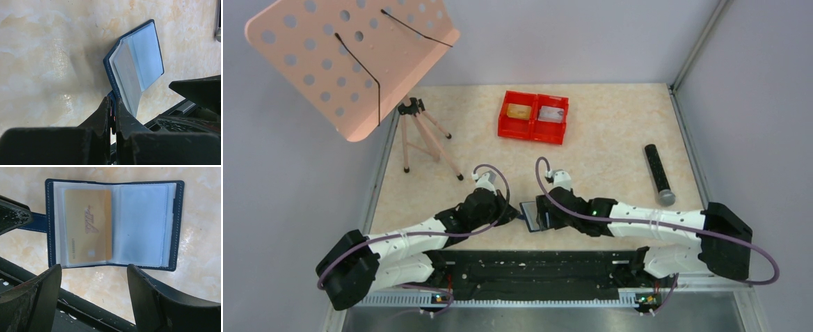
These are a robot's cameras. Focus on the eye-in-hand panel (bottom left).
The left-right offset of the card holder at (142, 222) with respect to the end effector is 5.5 cm to the right.
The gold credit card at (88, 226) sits 6.1 cm from the gripper's fingertips.
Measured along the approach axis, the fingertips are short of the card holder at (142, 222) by 5.8 cm.
